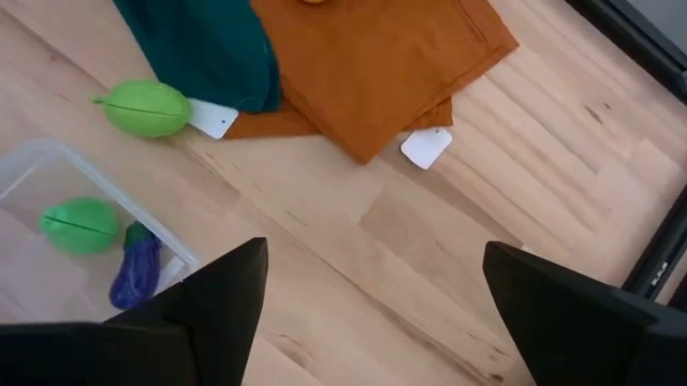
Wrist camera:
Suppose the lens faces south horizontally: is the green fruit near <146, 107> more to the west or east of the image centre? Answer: east
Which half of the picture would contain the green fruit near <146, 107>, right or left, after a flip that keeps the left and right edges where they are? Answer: left
